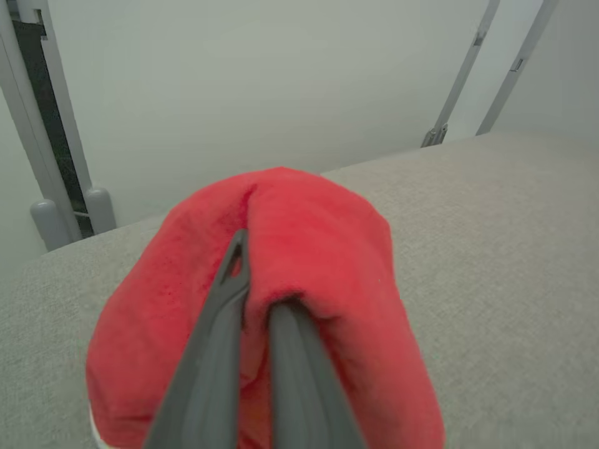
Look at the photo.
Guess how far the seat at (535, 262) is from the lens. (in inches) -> 12.3 inches
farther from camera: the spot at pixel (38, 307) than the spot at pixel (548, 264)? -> nope
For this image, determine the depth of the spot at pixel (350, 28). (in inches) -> 22.6 inches
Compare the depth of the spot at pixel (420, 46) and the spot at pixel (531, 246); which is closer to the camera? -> the spot at pixel (531, 246)
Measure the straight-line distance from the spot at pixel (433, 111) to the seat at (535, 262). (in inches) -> 28.4 inches
